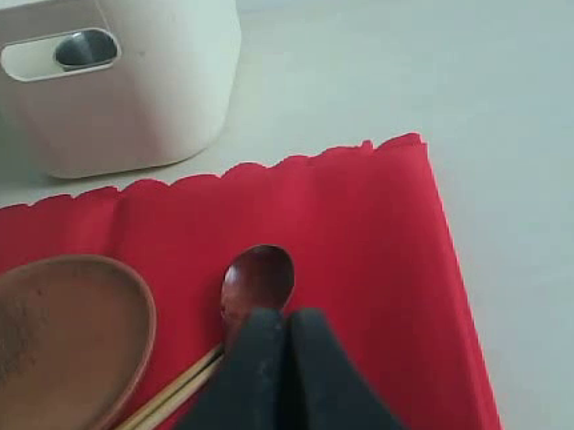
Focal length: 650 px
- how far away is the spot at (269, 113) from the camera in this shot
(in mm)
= 512
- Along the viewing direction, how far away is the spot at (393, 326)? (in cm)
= 32.3
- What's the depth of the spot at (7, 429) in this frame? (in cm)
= 32.5
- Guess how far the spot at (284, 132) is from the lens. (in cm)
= 48.8
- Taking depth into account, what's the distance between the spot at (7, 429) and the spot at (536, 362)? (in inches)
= 9.8
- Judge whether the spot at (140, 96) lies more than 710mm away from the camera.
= no
